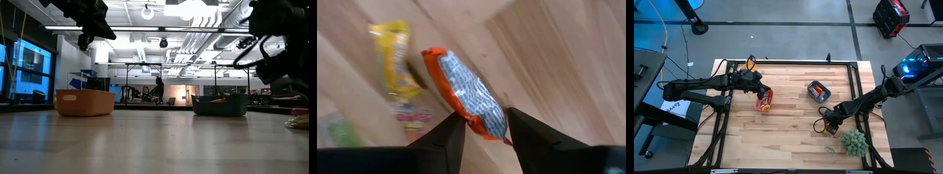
Across and up/down, how far is the orange-and-silver wrapped candy at (464, 91) from where the TCP is pointing?
0.016 metres left and 0.021 metres up
Does the end effector need a leftward or rightward shift to align with the yellow candy at (395, 56)?
left
What forward distance along the gripper's pointing direction separates the fingertips from the yellow candy at (395, 56)?
0.007 metres
